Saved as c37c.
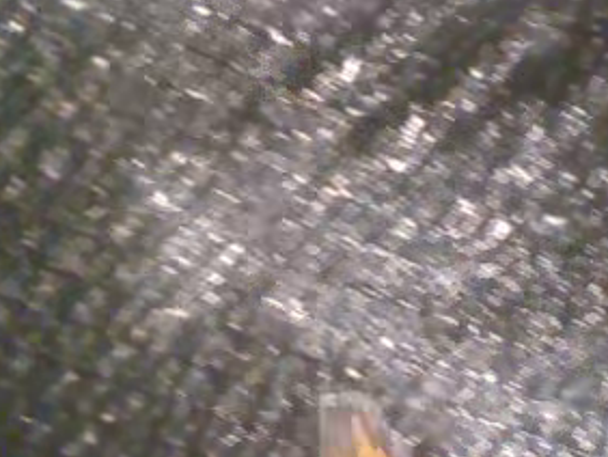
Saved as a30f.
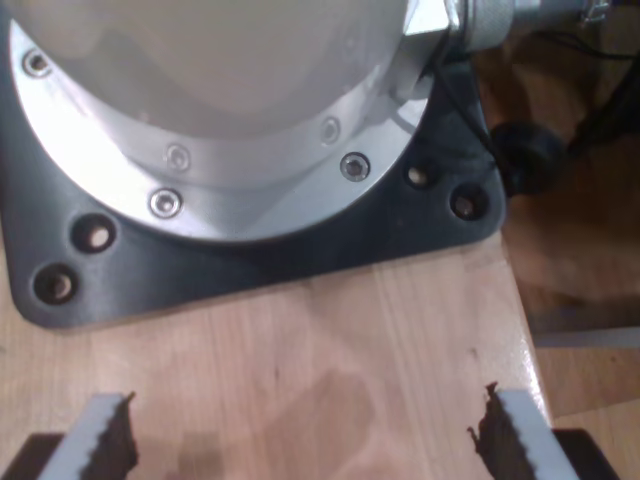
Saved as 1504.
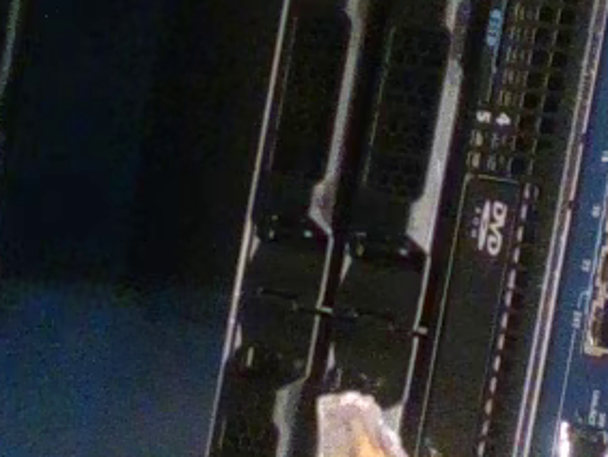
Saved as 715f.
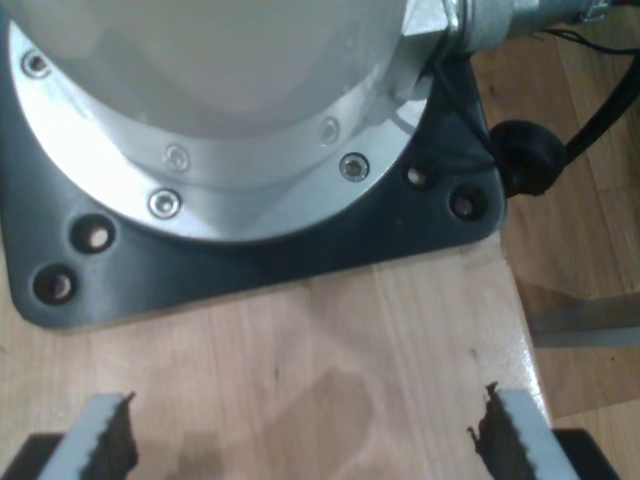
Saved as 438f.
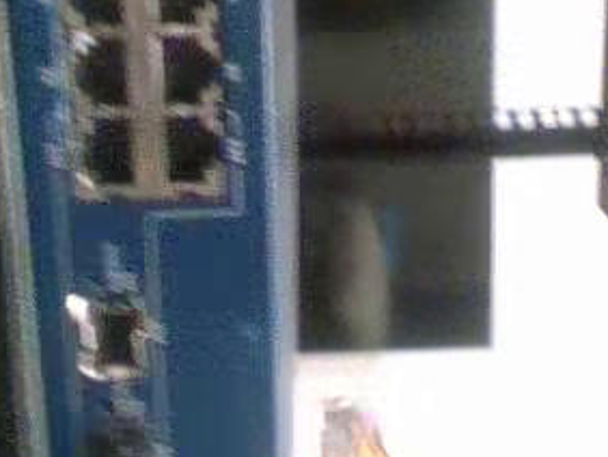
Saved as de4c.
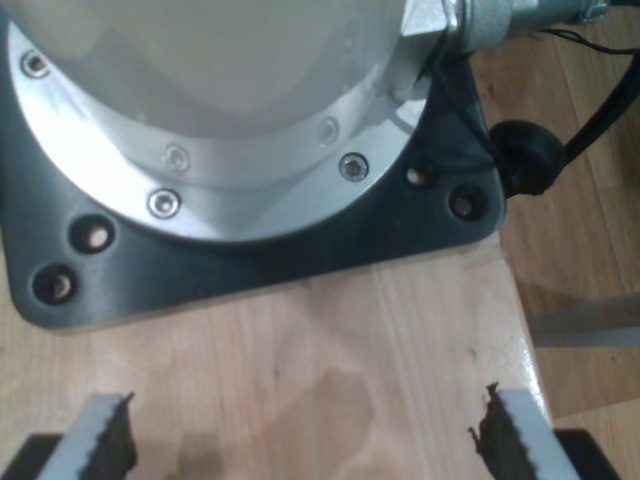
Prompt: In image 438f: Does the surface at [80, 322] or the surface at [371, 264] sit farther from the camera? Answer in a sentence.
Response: From the camera's viewpoint, the farther of the surface at [80, 322] and the surface at [371, 264] is the surface at [371, 264].

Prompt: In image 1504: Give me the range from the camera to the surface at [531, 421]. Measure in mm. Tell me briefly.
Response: The surface at [531, 421] is at a depth of 331 millimeters.

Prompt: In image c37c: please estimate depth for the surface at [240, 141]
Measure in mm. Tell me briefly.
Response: The scene depth at the surface at [240, 141] is 288 millimeters.

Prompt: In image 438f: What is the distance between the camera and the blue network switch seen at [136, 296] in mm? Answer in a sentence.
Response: The blue network switch seen at [136, 296] sits 242 millimeters from the camera.

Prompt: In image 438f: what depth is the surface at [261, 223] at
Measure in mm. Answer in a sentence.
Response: Looking through the camera, the surface at [261, 223] is about 239 millimeters away.

